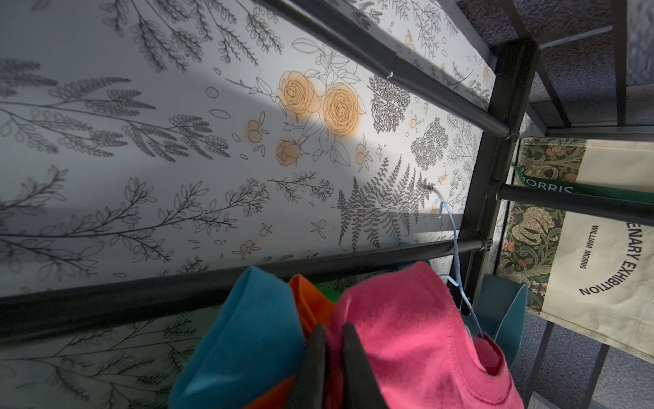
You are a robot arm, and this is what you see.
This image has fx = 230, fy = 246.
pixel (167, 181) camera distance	0.129 m.
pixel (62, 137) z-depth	0.103 m.
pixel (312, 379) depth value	0.066 m.
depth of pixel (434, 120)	0.267 m.
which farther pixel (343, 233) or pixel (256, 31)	Pixel (343, 233).
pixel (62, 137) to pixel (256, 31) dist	0.109 m.
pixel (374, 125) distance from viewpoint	0.214 m.
